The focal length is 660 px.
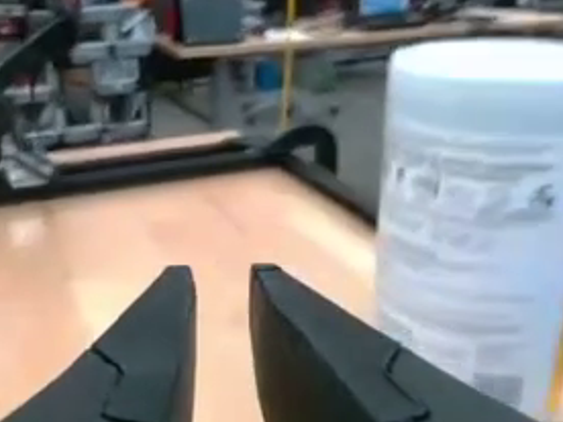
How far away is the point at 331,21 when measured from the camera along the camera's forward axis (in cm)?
279.2

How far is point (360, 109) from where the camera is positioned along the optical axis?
4410 mm

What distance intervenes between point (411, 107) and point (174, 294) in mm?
266

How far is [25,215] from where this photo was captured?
67.7 centimetres

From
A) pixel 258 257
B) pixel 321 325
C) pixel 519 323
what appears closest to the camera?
pixel 321 325

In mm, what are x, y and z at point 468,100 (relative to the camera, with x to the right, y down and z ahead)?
(83, -51, 318)

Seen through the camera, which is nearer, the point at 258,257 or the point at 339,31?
the point at 258,257

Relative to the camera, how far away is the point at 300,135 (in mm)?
848

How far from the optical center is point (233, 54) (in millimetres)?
2297

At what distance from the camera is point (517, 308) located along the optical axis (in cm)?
35.1

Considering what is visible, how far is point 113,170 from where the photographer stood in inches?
30.26

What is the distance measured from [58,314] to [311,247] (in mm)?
242

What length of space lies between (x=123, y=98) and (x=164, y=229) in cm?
174.4

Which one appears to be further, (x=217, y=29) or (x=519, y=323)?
(x=217, y=29)

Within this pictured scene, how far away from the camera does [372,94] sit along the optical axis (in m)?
4.800

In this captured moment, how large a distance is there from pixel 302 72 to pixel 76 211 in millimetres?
3886

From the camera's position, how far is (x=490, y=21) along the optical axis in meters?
2.788

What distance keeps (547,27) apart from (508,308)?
2878 mm

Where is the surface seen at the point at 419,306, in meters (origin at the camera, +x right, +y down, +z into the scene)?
(0.069, 0.050, 0.365)

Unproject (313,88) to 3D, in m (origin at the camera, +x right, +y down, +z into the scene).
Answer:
(0.195, -0.833, 4.553)

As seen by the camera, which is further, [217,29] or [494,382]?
[217,29]

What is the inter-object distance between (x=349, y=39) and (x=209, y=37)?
52.4cm

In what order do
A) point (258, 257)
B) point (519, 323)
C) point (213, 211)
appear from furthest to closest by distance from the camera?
point (213, 211), point (258, 257), point (519, 323)
